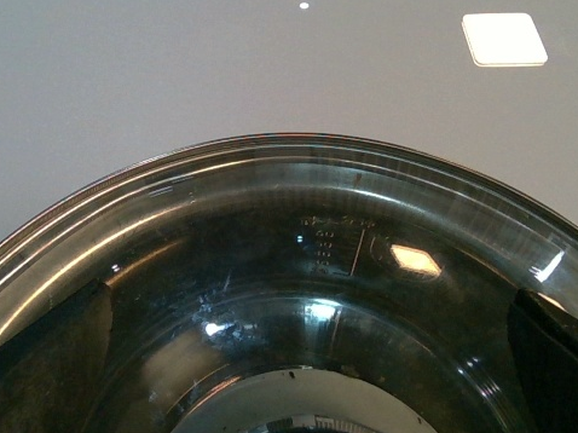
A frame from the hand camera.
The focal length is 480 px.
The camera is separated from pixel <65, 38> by 42.7 centimeters.
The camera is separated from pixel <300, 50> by 41.5 centimeters.
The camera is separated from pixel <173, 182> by 16.7 centimeters.
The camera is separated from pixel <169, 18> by 43.9 centimeters.
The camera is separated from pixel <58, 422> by 8.0 centimeters.
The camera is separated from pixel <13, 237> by 14.9 centimeters.
